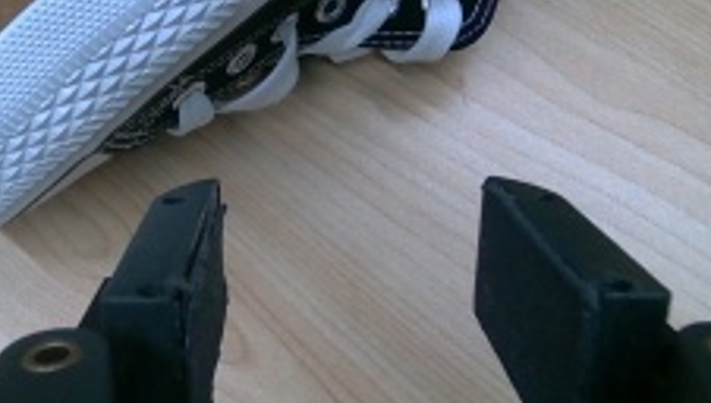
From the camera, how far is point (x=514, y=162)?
about 202 mm
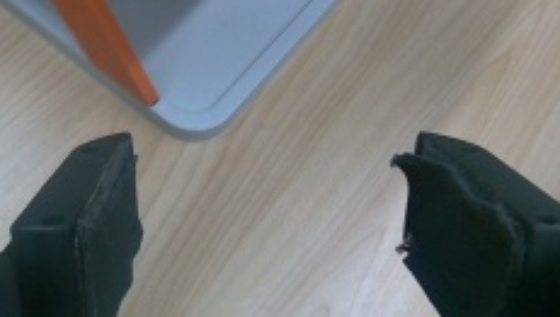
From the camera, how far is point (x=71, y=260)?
about 75 mm
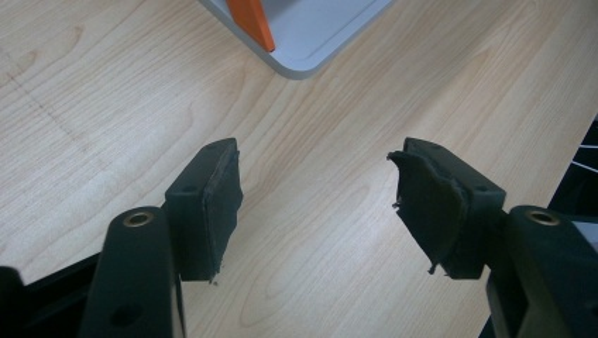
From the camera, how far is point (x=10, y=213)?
about 176 mm
